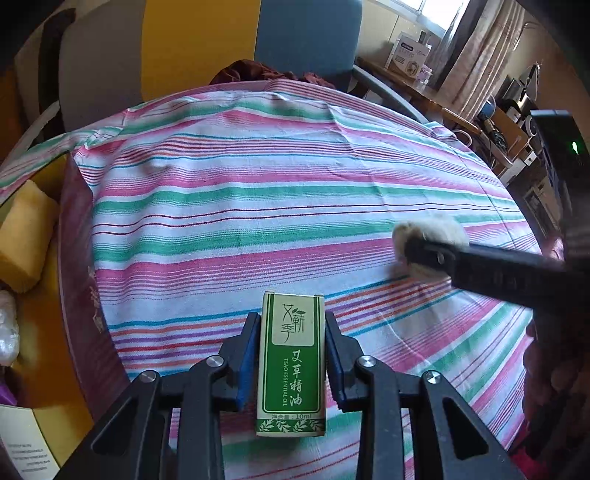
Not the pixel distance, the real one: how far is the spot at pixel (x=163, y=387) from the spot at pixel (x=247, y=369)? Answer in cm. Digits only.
3.4

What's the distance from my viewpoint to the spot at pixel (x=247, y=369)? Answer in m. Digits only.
0.080

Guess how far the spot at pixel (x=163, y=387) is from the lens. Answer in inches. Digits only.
2.5

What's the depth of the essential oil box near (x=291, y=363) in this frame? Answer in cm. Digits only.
9.2

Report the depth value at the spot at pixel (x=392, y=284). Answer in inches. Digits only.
6.5

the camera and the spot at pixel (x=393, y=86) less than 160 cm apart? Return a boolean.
true

